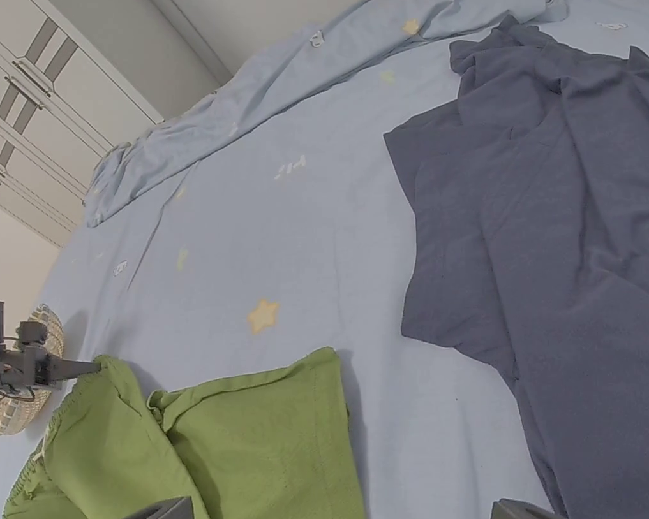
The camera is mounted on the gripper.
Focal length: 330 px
The depth of the point at (108, 150) is 141.9 centimeters.
Measured from the camera, the point at (434, 277) is 23.3 centimeters away.
In the real scene, the point at (293, 379) and the point at (108, 150) are separated by 166.6 centimeters, point to point.
The camera sees the point at (185, 99) at a depth of 140.0 centimeters.
